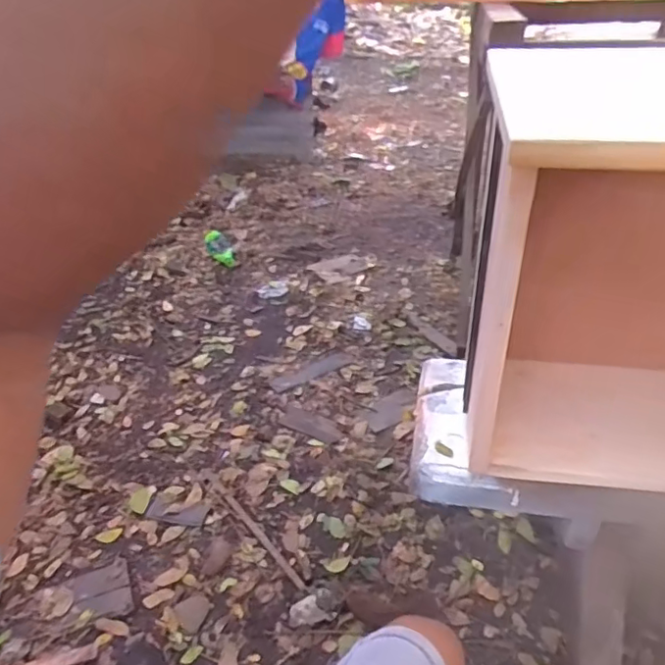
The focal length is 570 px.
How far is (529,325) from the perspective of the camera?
0.685 meters

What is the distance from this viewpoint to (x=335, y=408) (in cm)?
128.6

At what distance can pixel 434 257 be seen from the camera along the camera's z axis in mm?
1847

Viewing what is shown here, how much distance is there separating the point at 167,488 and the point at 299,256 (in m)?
0.981

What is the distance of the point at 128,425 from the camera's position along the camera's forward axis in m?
1.220

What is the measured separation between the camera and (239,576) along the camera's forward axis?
95.6 centimetres

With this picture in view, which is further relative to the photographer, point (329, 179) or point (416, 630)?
point (329, 179)

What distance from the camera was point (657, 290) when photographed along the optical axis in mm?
658

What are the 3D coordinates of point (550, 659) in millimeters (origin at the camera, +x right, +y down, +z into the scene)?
(324, 485, 828)

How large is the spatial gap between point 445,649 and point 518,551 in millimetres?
438

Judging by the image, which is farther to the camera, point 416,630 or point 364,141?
point 364,141

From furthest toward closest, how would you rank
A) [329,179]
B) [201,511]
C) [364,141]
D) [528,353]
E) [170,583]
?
1. [364,141]
2. [329,179]
3. [201,511]
4. [170,583]
5. [528,353]

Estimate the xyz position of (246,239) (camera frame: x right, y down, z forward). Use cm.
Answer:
(-29.3, -31.7, 194.4)

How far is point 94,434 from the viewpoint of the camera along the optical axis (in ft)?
3.878

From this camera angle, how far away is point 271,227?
6.611 feet

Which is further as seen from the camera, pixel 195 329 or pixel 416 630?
pixel 195 329

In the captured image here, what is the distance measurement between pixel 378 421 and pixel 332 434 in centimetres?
10.8

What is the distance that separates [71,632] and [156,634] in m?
0.123

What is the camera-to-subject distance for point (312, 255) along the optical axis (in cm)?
186.7

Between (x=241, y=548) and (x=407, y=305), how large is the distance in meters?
0.839

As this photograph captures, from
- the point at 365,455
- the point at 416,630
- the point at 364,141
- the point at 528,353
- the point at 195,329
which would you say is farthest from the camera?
the point at 364,141

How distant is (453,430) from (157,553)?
0.607 meters

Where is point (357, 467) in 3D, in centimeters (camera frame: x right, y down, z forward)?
(5.1, 27.4, 114.7)
